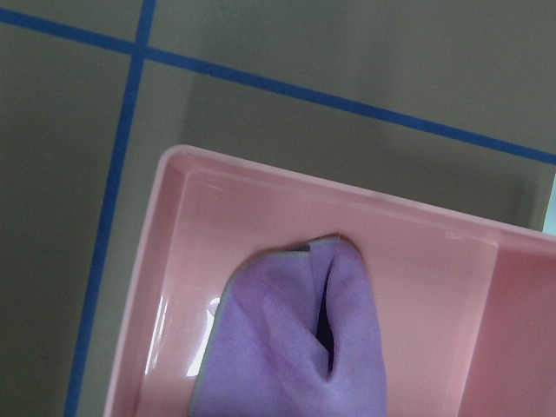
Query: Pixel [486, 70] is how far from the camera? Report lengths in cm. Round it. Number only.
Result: 38
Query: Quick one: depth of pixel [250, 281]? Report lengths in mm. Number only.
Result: 327
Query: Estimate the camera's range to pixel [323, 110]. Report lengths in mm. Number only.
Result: 360
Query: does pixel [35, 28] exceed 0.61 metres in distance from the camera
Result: No
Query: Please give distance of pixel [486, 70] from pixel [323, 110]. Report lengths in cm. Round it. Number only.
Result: 17
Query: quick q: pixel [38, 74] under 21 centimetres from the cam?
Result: No
